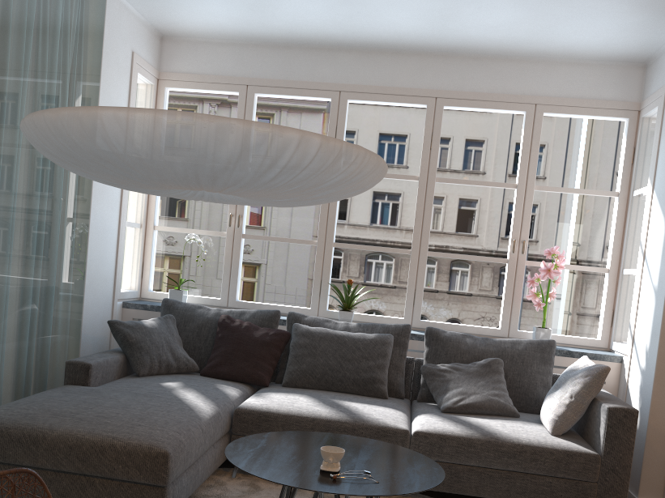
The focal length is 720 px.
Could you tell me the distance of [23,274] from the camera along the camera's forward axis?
3.77 m

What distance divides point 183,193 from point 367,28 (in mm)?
2331

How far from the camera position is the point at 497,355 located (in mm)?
4479

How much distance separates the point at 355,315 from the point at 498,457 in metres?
1.86

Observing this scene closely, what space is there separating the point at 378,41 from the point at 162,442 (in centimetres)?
332

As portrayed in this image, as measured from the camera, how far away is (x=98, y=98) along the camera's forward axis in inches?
178

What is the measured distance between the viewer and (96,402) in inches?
133

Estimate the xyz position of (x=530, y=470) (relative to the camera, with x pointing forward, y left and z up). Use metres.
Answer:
(3.60, -1.01, -1.13)

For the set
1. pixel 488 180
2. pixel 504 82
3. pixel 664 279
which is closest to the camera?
pixel 664 279

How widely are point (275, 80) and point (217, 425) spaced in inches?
110

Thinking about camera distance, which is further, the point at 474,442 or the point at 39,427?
the point at 474,442

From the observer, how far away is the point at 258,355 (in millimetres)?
4447

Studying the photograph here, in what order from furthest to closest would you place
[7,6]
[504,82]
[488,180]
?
[488,180], [504,82], [7,6]

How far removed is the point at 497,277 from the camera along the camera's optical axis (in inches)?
2250

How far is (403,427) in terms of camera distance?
146 inches

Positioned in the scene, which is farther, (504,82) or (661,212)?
(504,82)

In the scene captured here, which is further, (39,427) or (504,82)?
(504,82)

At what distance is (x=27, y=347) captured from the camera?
3840 mm

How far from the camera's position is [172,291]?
16.9 feet

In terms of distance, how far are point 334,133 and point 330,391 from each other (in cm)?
196

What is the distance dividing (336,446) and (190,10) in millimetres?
3221

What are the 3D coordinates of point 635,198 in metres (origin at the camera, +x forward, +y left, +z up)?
(16.15, -6.65, 1.08)

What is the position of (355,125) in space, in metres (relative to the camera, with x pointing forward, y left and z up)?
(62.25, -1.90, 10.46)
